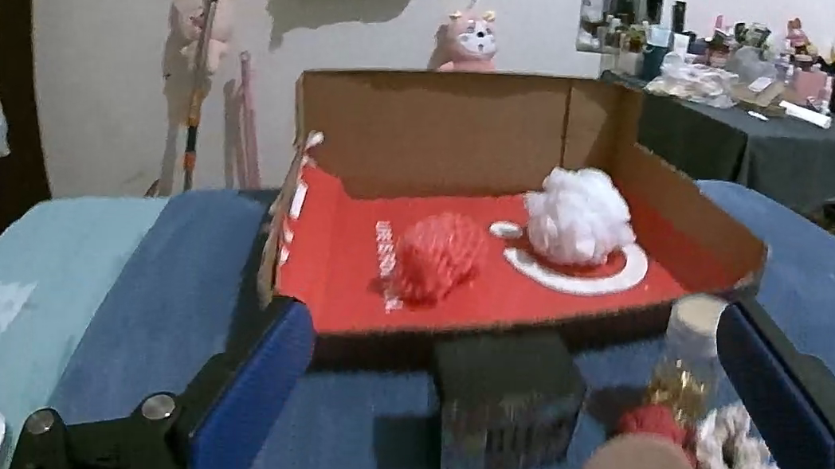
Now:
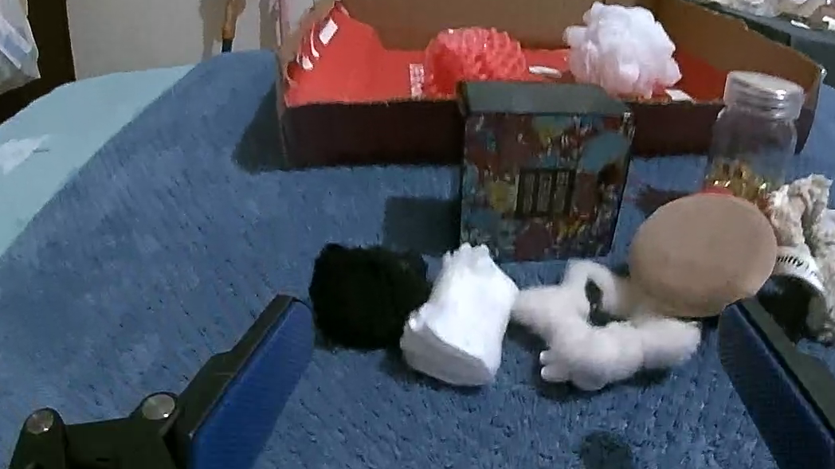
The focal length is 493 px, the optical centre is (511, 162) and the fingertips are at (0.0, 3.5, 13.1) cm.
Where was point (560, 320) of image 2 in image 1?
out of view
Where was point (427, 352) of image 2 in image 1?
out of view
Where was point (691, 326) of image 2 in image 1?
out of view
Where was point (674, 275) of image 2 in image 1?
out of view
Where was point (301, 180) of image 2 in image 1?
[294, 395]
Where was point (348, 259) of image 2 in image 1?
out of view
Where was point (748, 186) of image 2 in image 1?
[684, 402]
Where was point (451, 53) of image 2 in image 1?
[419, 252]
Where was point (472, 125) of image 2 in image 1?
[447, 407]
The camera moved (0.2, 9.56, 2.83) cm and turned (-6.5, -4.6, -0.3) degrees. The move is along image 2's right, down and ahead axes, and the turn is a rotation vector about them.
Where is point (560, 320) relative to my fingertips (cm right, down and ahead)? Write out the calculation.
In image 1: out of view, so can't triangulate
Depth: about 15.4 cm
Right of the camera: about 1.6 cm
Down from the camera: about 5.2 cm
From the fingertips = (right, down, depth) - fingertips = (1.6, 5.2, 15.4) - (0.0, 3.5, 13.1) = (1.6, 1.7, 2.3) cm
Would closing now pinch that exact spot? no
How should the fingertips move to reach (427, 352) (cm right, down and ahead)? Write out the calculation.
In image 1: out of view, so can't triangulate
Depth: about 13.4 cm
Right of the camera: about -2.4 cm
Down from the camera: about 5.5 cm
From the fingertips = (right, down, depth) - fingertips = (-2.4, 5.5, 13.4) - (0.0, 3.5, 13.1) = (-2.4, 2.0, 0.3) cm
Would closing now pinch that exact spot? no
